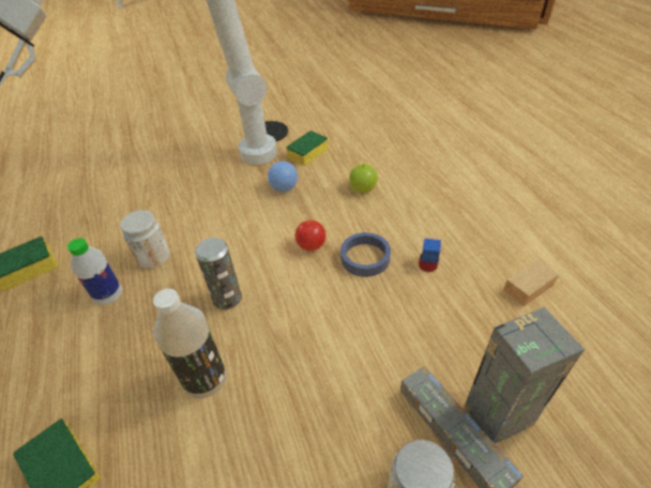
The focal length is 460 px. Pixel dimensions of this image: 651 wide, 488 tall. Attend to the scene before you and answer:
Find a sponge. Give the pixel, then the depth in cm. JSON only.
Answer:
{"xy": [21, 263], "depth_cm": 86.5}

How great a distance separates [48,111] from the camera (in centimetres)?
135.9

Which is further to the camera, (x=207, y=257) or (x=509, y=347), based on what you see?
(x=207, y=257)

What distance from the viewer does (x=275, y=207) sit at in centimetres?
100.3

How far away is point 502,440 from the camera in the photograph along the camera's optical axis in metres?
0.63

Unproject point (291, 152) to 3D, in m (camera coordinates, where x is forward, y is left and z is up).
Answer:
(1.102, 0.080, 0.216)

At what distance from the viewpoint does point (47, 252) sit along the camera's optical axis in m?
0.88

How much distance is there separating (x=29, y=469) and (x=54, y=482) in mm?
44

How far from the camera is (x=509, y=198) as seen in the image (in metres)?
0.98

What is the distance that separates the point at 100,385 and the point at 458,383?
1.830 feet

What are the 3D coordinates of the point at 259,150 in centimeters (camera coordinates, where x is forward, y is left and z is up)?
(109.7, 15.5, 22.0)

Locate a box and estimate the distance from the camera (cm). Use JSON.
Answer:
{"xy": [520, 374], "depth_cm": 50.2}

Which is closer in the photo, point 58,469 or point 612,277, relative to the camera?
point 58,469

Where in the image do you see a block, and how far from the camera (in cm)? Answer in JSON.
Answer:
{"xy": [530, 283], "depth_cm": 78.3}

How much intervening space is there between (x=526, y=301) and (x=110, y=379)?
69.0cm

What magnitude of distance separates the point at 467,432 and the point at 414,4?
1.49 m

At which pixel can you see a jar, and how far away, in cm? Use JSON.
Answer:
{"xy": [145, 239], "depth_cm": 83.5}

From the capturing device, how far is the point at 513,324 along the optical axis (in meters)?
0.53

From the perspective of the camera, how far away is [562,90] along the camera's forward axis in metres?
1.29

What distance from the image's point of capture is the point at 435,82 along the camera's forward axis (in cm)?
135.6
